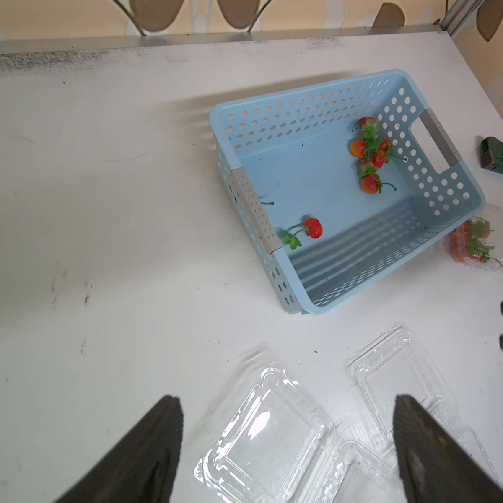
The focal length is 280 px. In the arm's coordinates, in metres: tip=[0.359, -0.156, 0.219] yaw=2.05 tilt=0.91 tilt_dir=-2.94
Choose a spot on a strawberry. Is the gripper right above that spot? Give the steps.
Strawberry: pixel (358, 145)
Where the gripper would land: (219, 387)
Error right in the image ≈ 0.173 m
Error up in the image ≈ 0.307 m
Image right, in the arm's axes = (cos(yaw), sin(yaw)) = (cos(2.05), sin(2.05)) = (-0.461, 0.887)
Image up, in the arm's axes = (-sin(yaw), cos(yaw)) = (-0.887, -0.461)
Move = error right × image right + error up × image up = 0.173 × (-0.461, 0.887) + 0.307 × (-0.887, -0.461) = (-0.352, 0.012) m
New position = tip + move = (0.359, -0.156) + (-0.352, 0.012) = (0.007, -0.144) m
Length of the move = √((-0.352)² + 0.012²) = 0.352 m
Lined up (within 0.02 m)? 0.352 ≥ 0.02, so no
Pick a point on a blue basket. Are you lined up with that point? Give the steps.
Blue basket: pixel (285, 135)
Where the gripper would land: (219, 387)
Error right in the image ≈ 0.057 m
Error up in the image ≈ 0.283 m
Image right, in the arm's axes = (cos(yaw), sin(yaw)) = (cos(2.05), sin(2.05)) = (-0.461, 0.887)
Image up, in the arm's axes = (-sin(yaw), cos(yaw)) = (-0.887, -0.461)
Move = error right × image right + error up × image up = 0.057 × (-0.461, 0.887) + 0.283 × (-0.887, -0.461) = (-0.277, -0.080) m
New position = tip + move = (0.359, -0.156) + (-0.277, -0.080) = (0.082, -0.236) m
Length of the move = √((-0.277)² + (-0.080)²) = 0.288 m
Lined up (within 0.02 m)? 0.288 ≥ 0.02, so no
